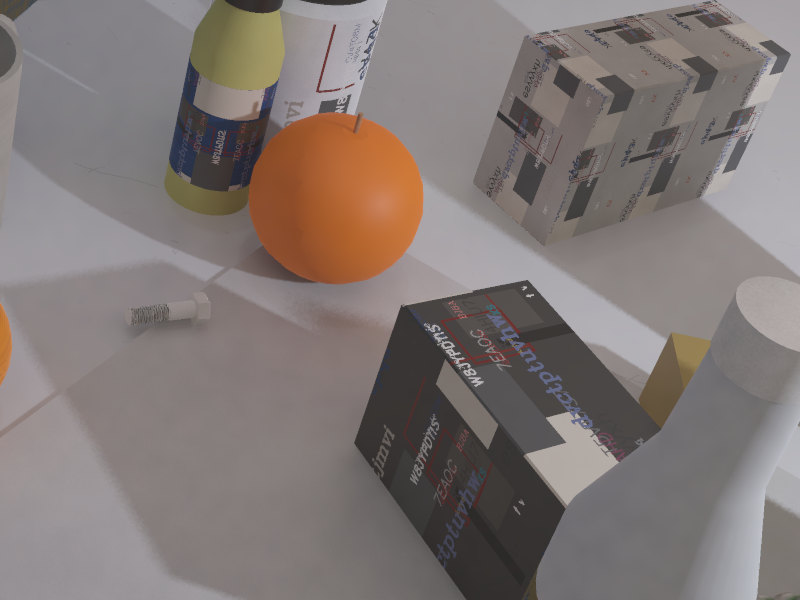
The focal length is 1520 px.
The box at pixel (626, 117) is at a depth of 76.9 cm.
The distance from the camera to pixel (615, 90) is 75.1 cm.
Of pixel (744, 530) and pixel (379, 291), the shallower in depth is pixel (744, 530).
In camera coordinates, pixel (355, 89) has a depth of 77.2 cm.
Between the box at pixel (626, 117) and pixel (351, 514), the distance is 27.3 cm.
In camera coordinates, pixel (351, 514) has a depth of 61.2 cm.
The depth of pixel (473, 227) is 79.7 cm.
Measured from the camera, pixel (363, 13) is 73.7 cm away.
